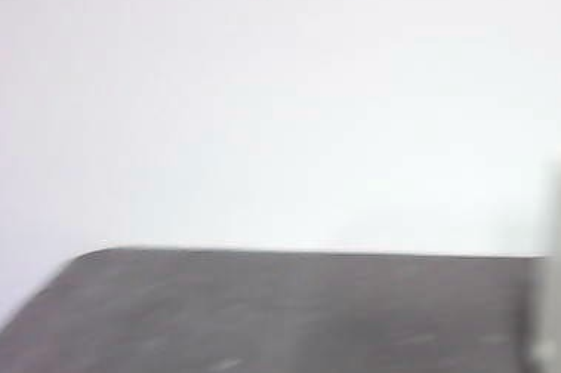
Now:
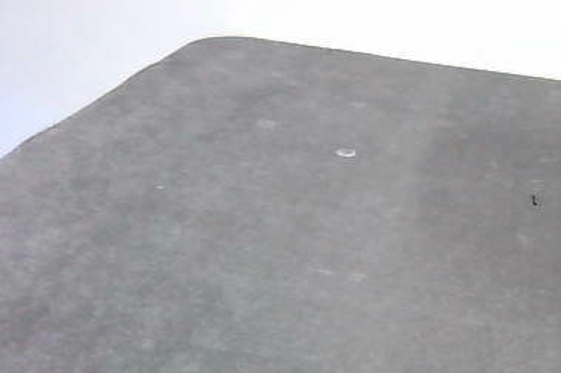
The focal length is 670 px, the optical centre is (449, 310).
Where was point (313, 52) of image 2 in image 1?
[185, 254]
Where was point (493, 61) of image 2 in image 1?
[351, 244]
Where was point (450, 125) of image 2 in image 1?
[319, 317]
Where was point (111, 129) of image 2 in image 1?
out of view
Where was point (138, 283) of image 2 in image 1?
out of view
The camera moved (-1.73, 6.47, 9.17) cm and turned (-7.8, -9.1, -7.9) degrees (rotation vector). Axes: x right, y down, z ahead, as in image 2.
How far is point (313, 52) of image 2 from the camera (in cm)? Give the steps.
Match in image 1: (185, 254)
Lens distortion: small
Corrected for the turn = (185, 254) rotated by (7.8, 9.1, 7.9) degrees = (313, 137)
Disparity in y = 137 - 52 = 85 px
Pixels from centre = 137 - 310 = -173 px
Depth = (focal length · move down - pixels from centre · move ahead) / disparity = (670 · 6.47 - (-173) · 9.17) / 85 = (4334.9 - (-1586.41)) / 85 = 5921.31 / 85 = 69.7 cm
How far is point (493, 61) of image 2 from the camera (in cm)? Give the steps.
Match in image 1: (351, 244)
Lens distortion: small
Corrected for the turn = (351, 244) rotated by (7.8, 9.1, 7.9) degrees = (473, 145)
Disparity in y = 145 - 61 = 84 px
Pixels from centre = 145 - 310 = -165 px
Depth = (focal length · move down - pixels from centre · move ahead) / disparity = (670 · 6.47 - (-165) · 9.17) / 84 = (4334.9 - (-1513.05)) / 84 = 5847.95 / 84 = 69.6 cm
